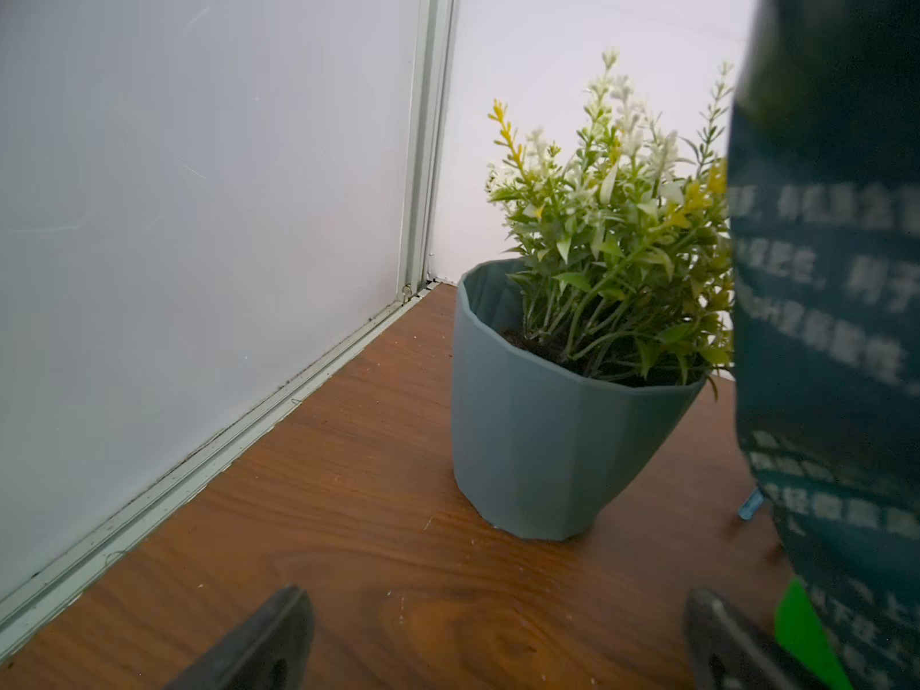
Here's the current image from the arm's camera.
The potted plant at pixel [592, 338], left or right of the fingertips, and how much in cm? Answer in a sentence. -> Lining my fingers up with the potted plant at pixel [592, 338] takes a sideways move of 4.5 centimeters to the right.
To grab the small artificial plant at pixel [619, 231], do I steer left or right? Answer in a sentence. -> The small artificial plant at pixel [619, 231] is positioned to the gripper's right.
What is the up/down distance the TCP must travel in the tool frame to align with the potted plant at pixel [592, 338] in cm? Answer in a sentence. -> In the tool frame, the up-or-down offset from the tool line to the potted plant at pixel [592, 338] is 2.0 centimeters up.
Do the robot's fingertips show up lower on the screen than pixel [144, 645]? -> No.
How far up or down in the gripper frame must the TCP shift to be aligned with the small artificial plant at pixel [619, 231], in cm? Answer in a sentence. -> In the gripper's own frame, the vertical correction needed to align with the small artificial plant at pixel [619, 231] is 6.4 centimeters up.
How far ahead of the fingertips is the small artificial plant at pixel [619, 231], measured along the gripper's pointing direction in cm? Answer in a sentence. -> To be level with the small artificial plant at pixel [619, 231], the gripper must still advance 9.2 centimeters.
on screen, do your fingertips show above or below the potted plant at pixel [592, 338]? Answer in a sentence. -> In the photo, the fingertips are below the potted plant at pixel [592, 338].
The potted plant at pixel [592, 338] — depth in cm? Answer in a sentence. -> From where the picture was taken, the potted plant at pixel [592, 338] is about 17.1 centimeters away.
